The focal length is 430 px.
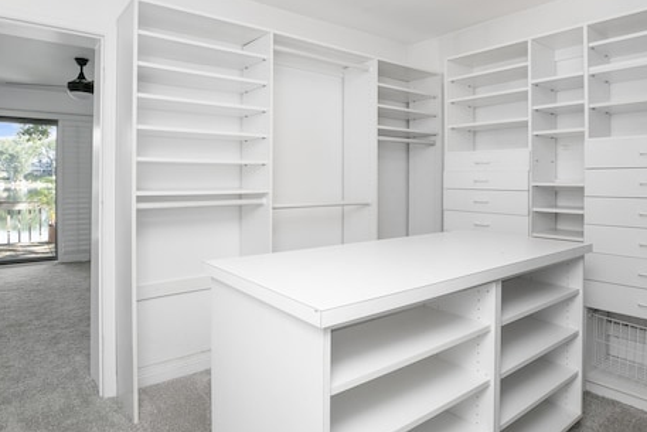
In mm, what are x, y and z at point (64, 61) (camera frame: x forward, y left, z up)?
(4725, 2957, 1767)

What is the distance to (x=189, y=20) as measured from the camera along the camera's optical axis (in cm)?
244

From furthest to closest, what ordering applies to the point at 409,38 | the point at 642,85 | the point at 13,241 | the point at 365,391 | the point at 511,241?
the point at 13,241, the point at 409,38, the point at 642,85, the point at 511,241, the point at 365,391

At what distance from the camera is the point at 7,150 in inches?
246

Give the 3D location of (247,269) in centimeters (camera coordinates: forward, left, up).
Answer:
(156, 28, -19)

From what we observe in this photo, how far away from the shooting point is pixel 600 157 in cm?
250

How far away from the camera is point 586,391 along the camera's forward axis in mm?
2707

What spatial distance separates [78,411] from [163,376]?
1.68 feet

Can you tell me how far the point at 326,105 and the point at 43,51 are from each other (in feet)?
10.4

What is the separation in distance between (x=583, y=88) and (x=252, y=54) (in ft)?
7.28

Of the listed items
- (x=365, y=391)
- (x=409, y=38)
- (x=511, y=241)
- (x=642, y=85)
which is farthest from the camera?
(x=409, y=38)

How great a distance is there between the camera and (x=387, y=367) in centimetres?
134

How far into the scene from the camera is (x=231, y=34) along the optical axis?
271cm

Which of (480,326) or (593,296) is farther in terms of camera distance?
(593,296)

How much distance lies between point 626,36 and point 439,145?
5.50 ft

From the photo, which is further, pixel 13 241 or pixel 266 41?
pixel 13 241

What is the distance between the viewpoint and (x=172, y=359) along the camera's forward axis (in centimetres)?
289

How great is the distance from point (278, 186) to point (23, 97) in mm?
5072

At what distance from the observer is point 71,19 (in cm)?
231

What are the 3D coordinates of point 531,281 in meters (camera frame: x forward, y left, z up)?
(2.27, -1.09, -0.33)

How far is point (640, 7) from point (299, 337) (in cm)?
293

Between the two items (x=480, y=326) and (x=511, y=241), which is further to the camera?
(x=511, y=241)

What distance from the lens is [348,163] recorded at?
11.6ft
